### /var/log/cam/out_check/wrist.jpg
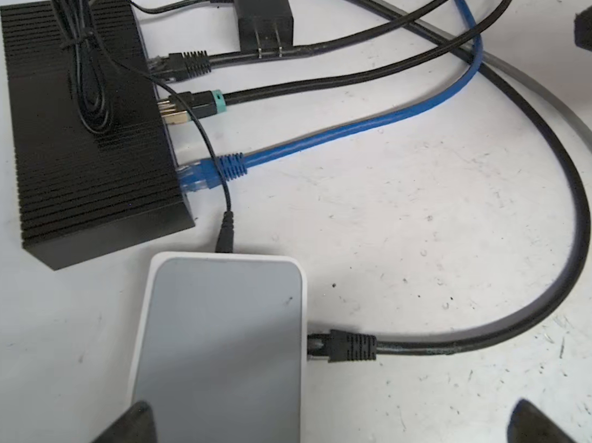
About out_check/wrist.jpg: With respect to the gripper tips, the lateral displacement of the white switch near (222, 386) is 4 cm left.
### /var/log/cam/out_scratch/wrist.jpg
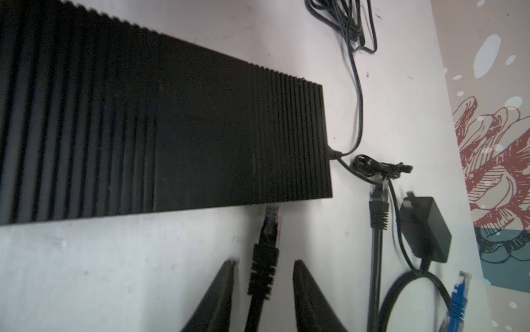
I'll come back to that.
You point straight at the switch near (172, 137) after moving 3 cm left and 6 cm up.
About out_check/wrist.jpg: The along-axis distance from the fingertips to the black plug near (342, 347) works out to 6 cm.
